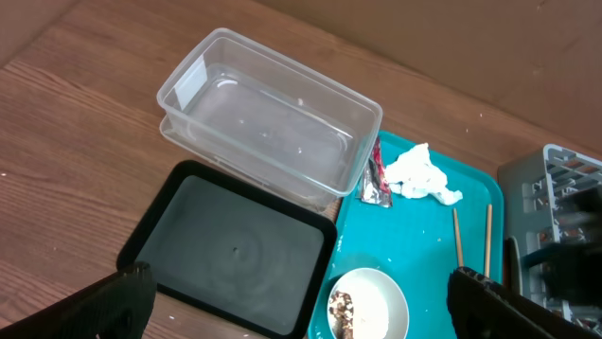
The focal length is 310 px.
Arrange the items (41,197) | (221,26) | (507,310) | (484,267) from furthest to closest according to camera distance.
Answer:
(221,26)
(484,267)
(41,197)
(507,310)

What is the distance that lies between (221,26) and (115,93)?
0.841 ft

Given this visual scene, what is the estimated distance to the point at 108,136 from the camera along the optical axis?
0.500 m

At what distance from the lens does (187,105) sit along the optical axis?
525mm

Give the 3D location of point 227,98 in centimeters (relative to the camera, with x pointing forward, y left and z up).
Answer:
(57.2, 13.6, 13.1)

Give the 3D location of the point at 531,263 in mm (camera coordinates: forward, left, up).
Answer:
(501, -381, -156)

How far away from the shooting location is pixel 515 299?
0.230 feet

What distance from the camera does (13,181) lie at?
0.446 metres

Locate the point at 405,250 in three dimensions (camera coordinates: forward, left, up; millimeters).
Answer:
(523, -178, -138)

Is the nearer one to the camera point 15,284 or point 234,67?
point 15,284

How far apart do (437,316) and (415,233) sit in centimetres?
13.5

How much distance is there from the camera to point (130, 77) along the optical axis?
0.553 metres

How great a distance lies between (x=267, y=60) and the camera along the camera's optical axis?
0.523 m

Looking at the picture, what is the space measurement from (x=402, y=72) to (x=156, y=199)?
0.577 m

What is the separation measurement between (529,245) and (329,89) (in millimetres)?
433

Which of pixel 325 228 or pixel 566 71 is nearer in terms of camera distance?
pixel 325 228

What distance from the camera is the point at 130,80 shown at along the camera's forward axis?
21.72 inches

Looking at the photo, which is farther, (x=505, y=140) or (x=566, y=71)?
(x=505, y=140)

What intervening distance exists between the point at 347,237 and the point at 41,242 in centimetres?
44.6

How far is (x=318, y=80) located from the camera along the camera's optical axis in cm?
51.4

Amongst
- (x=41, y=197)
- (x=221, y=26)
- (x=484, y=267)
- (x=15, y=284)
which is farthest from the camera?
(x=221, y=26)

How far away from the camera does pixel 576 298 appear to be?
0.329 meters

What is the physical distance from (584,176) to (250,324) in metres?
0.684
